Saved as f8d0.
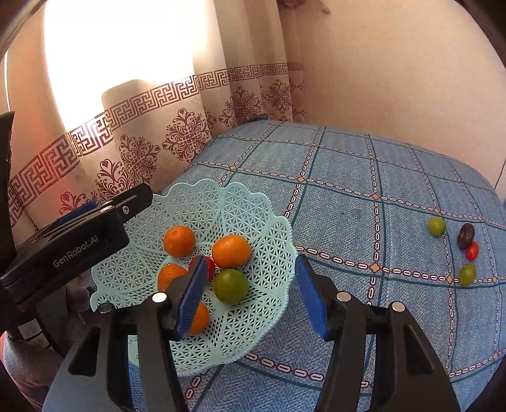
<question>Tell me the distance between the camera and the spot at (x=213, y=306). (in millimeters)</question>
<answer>178</answer>
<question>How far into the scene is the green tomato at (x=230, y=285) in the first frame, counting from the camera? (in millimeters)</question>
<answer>164</answer>
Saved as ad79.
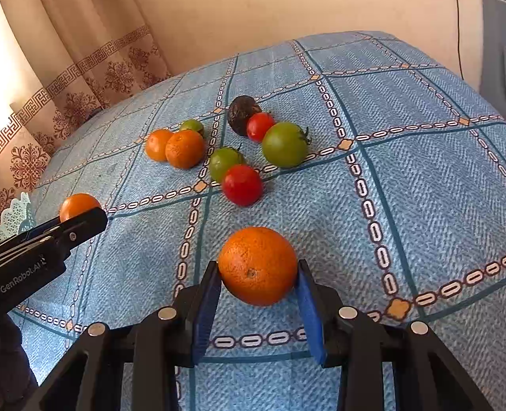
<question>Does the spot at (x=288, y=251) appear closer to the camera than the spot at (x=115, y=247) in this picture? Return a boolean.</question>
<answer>true</answer>
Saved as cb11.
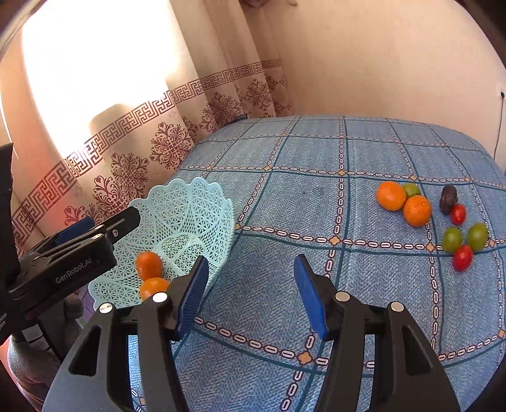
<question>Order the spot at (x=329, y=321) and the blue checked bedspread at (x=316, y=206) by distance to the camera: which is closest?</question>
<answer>spot at (x=329, y=321)</answer>
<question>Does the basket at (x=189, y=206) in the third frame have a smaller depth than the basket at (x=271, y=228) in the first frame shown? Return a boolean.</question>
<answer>false</answer>
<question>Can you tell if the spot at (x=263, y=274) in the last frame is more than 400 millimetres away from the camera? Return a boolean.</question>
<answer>false</answer>
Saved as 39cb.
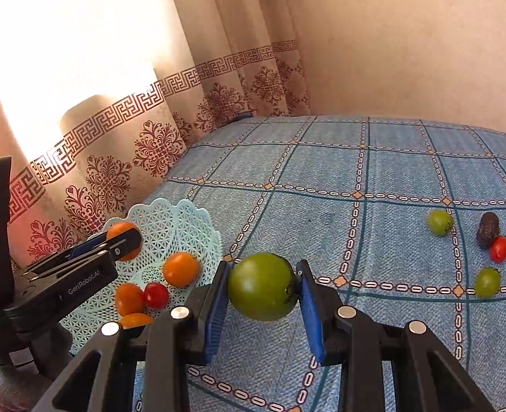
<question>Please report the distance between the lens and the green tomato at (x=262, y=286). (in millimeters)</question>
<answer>97</answer>
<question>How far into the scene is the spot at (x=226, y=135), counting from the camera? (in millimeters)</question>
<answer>538</answer>
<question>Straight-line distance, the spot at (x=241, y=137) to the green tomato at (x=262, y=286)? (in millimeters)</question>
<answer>457</answer>
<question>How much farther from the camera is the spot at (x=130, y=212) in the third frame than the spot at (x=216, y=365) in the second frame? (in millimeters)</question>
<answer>26</answer>
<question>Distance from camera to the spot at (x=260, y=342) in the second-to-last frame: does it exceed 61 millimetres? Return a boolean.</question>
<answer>true</answer>
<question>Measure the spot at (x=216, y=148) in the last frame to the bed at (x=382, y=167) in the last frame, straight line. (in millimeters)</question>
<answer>329</answer>
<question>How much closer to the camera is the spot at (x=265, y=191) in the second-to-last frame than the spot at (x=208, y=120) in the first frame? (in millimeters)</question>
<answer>218</answer>
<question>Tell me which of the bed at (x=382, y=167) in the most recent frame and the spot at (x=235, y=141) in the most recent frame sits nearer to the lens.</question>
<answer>bed at (x=382, y=167) in the most recent frame</answer>
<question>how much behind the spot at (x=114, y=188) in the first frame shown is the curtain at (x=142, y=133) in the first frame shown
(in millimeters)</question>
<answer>111</answer>
